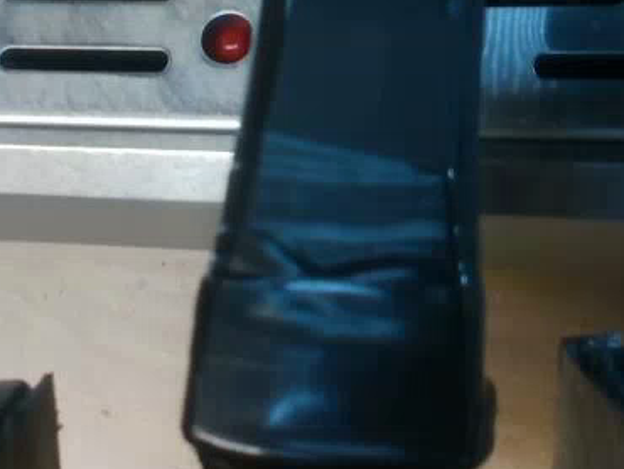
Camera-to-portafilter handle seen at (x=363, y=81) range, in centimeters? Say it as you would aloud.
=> Nine centimetres
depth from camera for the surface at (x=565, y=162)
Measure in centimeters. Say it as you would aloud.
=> Twenty centimetres
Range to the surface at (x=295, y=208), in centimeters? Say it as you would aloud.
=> Nine centimetres
